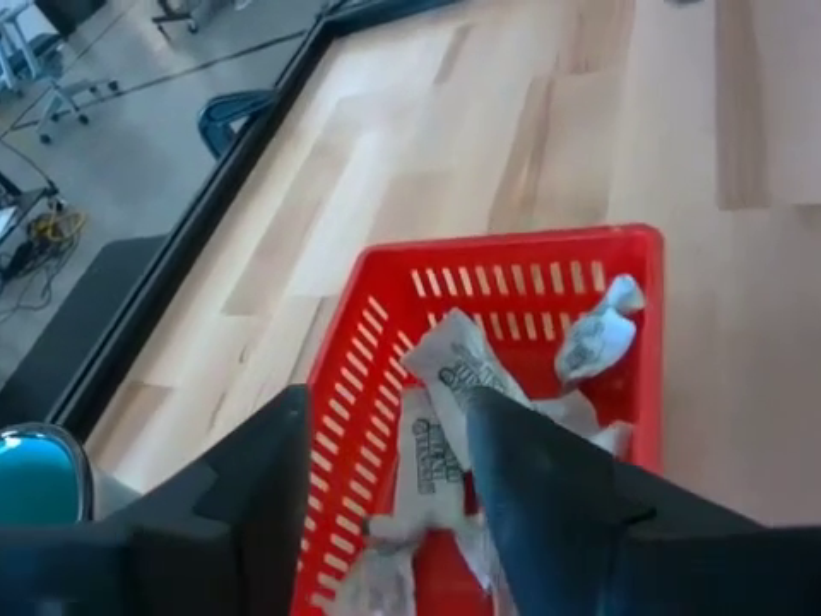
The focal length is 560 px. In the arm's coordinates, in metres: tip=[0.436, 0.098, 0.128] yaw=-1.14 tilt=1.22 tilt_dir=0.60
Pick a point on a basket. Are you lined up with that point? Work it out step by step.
Basket: at (527, 279)
Going straight down, the gripper lands at: (512, 608)
Offset right in the picture ≈ 0.037 m
Offset up in the picture ≈ 0.097 m
Picture right, in the arm's axes = (cos(yaw), sin(yaw)) = (cos(-1.14), sin(-1.14)) = (0.418, -0.909)
Picture up, in the arm's axes = (-sin(yaw), cos(yaw)) = (0.909, 0.418)
Move = offset right × picture right + offset up × picture up = 0.037 × (0.418, -0.909) + 0.097 × (0.909, 0.418) = (0.104, 0.007) m
Goal = tip + move = (0.436, 0.098) + (0.104, 0.007) = (0.540, 0.105) m
Length of the move = √(0.104² + 0.007²) = 0.104 m
Lined up (within 0.02 m)? 0.104 ≥ 0.02, so no
